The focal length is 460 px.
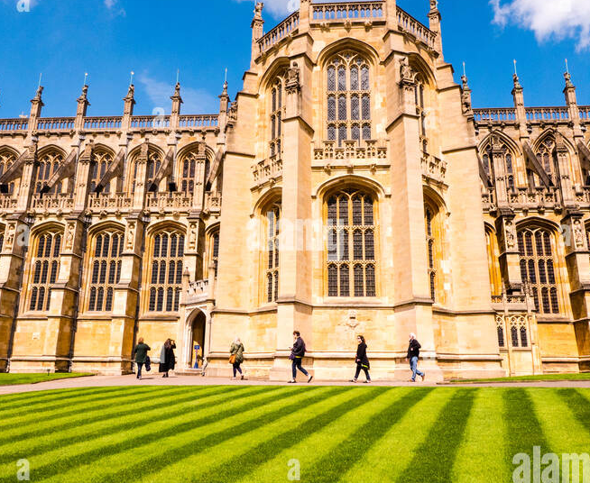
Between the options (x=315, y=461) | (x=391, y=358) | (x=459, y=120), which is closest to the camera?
(x=315, y=461)

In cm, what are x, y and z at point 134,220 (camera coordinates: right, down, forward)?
(-927, -112, 2690)

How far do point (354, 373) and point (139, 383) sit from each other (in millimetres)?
7714

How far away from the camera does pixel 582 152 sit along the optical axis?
1169 inches

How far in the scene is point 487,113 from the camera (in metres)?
32.6

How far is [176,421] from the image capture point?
7883 mm

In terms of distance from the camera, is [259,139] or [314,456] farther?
[259,139]

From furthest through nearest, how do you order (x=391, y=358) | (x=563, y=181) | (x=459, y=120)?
(x=563, y=181), (x=459, y=120), (x=391, y=358)

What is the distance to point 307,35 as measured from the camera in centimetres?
2222

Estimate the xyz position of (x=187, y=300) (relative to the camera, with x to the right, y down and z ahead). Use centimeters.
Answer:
(-561, 314, 2382)

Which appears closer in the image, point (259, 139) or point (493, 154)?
point (259, 139)

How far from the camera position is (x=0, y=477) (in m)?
4.83

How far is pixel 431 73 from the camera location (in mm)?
23026

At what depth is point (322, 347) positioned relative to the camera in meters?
17.6

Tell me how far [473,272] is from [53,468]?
1769cm

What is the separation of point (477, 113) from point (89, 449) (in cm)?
3295

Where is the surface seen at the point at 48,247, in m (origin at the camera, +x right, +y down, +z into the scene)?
(-15.02, 0.46, 28.18)

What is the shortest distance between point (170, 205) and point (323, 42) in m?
12.6

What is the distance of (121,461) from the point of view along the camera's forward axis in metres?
5.40

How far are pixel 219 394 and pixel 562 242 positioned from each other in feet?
74.1

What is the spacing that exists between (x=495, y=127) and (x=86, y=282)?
2792cm

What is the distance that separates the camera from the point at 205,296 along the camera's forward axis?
75.1 feet

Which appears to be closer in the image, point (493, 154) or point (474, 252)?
point (474, 252)
